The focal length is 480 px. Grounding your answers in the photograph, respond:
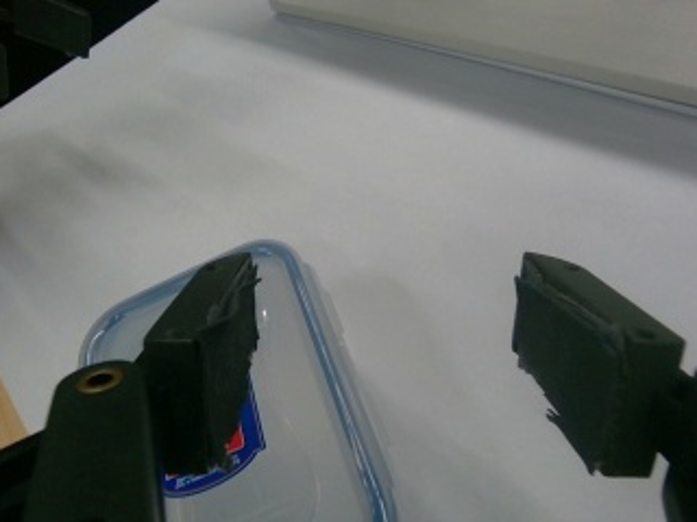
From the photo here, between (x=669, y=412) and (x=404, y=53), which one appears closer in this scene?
(x=669, y=412)

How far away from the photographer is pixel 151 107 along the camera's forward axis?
36.5cm

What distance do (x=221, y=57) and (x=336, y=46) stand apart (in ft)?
0.34

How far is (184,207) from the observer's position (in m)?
0.29

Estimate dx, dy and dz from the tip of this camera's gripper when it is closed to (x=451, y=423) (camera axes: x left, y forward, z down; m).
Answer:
(-0.031, 0.066, 0.055)

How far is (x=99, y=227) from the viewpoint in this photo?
29.9 cm

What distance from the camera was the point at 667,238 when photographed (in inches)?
7.74

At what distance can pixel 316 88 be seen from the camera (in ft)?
1.06

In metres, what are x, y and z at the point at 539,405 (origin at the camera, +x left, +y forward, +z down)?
(-0.070, 0.174, 0.053)

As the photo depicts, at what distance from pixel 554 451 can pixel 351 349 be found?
0.09 meters

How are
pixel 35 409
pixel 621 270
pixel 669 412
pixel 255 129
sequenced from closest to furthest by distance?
1. pixel 669 412
2. pixel 621 270
3. pixel 35 409
4. pixel 255 129

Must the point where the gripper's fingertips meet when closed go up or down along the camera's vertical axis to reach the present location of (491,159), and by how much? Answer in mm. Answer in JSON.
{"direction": "up", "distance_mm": 59}

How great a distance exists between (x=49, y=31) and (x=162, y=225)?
0.12m

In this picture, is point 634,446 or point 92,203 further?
point 92,203

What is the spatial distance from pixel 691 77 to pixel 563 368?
8.47 inches

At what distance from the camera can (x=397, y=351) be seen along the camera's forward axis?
20.0 cm

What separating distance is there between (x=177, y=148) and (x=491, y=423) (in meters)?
0.27

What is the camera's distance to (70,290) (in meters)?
0.27

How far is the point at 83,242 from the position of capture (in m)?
0.29

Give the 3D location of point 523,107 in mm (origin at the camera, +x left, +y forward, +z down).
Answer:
(-97, 261, -85)

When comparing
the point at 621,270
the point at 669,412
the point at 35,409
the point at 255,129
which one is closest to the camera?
the point at 669,412

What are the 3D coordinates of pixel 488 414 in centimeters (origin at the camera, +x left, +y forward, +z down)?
(-5.2, 17.7, 5.7)

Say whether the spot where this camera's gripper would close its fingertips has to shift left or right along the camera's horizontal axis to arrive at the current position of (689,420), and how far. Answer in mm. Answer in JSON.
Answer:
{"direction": "right", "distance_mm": 39}

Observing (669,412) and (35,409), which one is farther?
(35,409)

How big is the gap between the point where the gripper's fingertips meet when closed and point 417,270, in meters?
0.11

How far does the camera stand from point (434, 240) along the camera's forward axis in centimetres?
22.7

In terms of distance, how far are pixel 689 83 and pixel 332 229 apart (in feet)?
0.60
